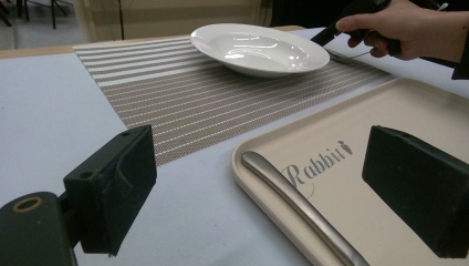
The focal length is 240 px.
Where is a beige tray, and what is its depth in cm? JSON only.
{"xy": [407, 106], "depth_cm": 32.9}
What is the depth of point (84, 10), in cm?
129.2
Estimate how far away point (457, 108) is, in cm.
34.5
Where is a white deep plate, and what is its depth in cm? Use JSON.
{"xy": [262, 52], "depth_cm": 42.2}
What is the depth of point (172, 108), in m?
0.262
